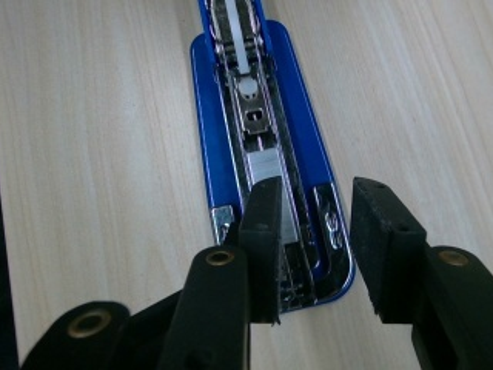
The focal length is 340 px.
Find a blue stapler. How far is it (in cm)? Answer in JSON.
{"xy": [259, 130], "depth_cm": 12.9}
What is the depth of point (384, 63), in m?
0.169
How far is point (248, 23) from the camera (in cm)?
13.8
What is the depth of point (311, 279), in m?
0.126
